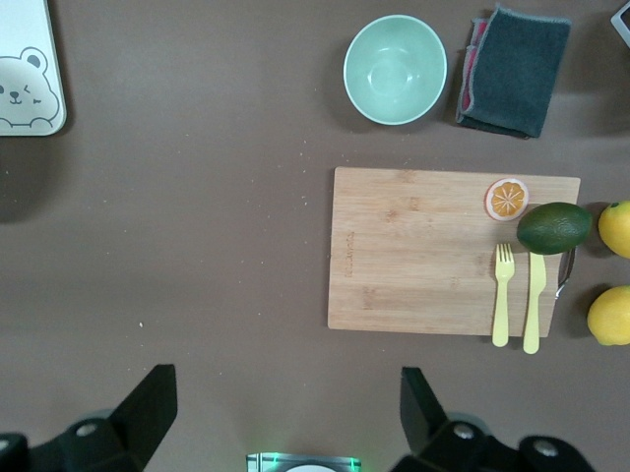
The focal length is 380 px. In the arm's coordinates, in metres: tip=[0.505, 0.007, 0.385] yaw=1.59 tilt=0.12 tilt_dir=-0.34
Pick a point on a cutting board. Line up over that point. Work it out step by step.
Cutting board: at (416, 236)
Spot straight below the gripper: (318, 218)
Error right in the image ~ 0.137 m
Error up in the image ~ -0.024 m
Image right, in the arm's axes = (cos(yaw), sin(yaw)) = (cos(1.59), sin(1.59)) = (-0.019, 1.000)
Image up, in the arm's axes = (-sin(yaw), cos(yaw)) = (-1.000, -0.019)
Move = error right * image right + error up * image up = 0.137 * (-0.019, 1.000) + (-0.024) * (-1.000, -0.019) = (0.021, 0.137) m
Target = tip + move = (0.505, 0.007) + (0.021, 0.137) = (0.526, 0.144) m
Length of the move = sqrt(0.021**2 + 0.137**2) = 0.139 m
Lined up before moving (within 0.02 m)? 0.139 >= 0.02, so no
